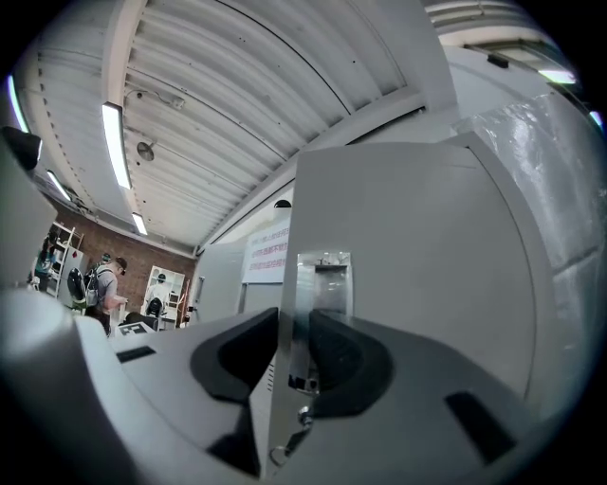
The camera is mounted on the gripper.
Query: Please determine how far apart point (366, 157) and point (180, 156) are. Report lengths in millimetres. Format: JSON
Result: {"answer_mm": 1938}
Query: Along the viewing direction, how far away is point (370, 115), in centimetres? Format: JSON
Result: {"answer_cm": 73.3}
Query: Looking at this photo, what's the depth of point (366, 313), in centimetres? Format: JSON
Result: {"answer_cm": 10.0}
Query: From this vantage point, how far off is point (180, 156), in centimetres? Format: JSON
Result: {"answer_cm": 118.7}
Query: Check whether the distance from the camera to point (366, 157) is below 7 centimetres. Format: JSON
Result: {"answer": false}
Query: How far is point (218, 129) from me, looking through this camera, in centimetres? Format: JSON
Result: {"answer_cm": 98.7}
